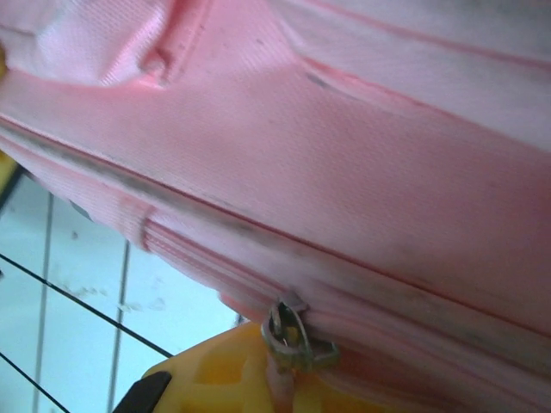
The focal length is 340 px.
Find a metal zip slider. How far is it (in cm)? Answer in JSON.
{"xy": [295, 352], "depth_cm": 7.0}
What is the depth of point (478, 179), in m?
0.059
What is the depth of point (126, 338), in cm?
24.0
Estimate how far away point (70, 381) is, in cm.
27.9
